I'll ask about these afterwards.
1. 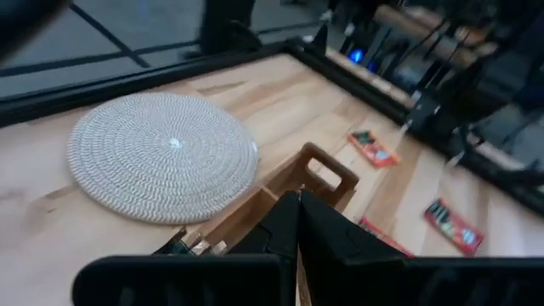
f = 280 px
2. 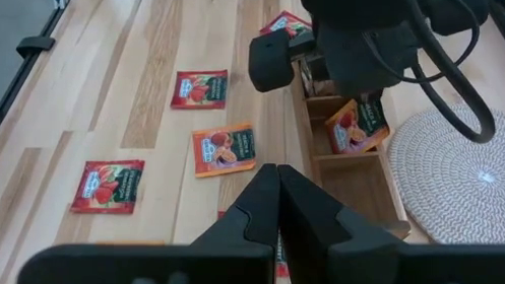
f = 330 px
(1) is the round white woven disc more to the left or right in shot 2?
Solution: Right
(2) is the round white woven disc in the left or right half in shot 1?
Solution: Left
